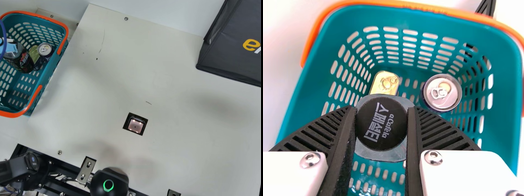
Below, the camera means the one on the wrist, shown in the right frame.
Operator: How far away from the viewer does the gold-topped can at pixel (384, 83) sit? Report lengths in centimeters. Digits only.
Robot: 34.1
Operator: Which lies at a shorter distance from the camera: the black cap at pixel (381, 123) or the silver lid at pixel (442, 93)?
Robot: black cap
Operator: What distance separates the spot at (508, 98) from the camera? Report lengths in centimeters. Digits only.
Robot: 18.5
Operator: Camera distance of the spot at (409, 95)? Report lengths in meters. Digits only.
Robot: 0.388
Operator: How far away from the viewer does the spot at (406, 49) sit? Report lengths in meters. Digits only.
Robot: 0.320
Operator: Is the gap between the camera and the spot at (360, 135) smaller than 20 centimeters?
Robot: yep
